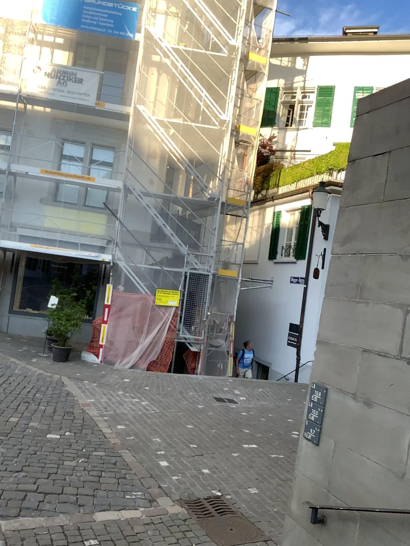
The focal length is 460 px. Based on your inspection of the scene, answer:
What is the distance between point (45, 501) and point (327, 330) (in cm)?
316

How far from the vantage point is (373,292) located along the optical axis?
260cm

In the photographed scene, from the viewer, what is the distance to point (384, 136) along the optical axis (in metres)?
2.74

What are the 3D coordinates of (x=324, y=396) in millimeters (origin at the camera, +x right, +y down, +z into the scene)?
(739, 797, 2805)

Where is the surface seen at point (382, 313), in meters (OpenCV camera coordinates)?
(0.98, 0.26, 2.52)

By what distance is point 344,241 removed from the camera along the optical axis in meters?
2.90

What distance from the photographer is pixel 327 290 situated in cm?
295

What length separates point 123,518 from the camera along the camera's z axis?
414 cm

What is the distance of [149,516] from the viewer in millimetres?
4254

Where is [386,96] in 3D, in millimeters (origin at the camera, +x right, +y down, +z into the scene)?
(1112, -1045, 2787)

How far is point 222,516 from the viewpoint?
14.6ft

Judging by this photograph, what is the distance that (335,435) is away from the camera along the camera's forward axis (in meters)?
2.66

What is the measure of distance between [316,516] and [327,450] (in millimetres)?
401

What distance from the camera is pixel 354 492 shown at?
2465mm
